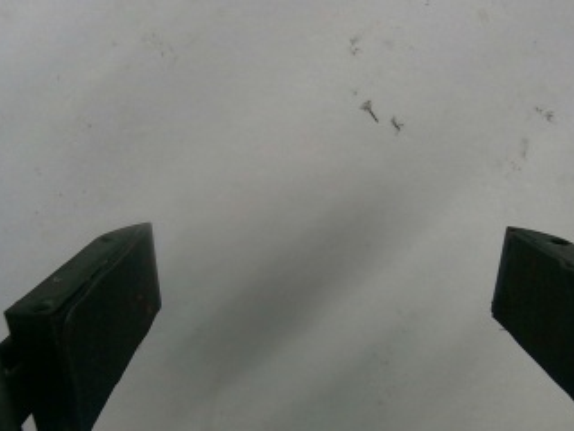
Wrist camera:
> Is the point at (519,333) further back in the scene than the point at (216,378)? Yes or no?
No
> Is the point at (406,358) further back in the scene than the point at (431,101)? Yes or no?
Yes
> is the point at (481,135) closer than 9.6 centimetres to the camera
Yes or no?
No
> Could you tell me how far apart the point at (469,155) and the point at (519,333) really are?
I get 8.2 centimetres.
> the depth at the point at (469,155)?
Around 15.0 centimetres.
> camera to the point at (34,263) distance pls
Roughly 13.5 centimetres from the viewpoint.
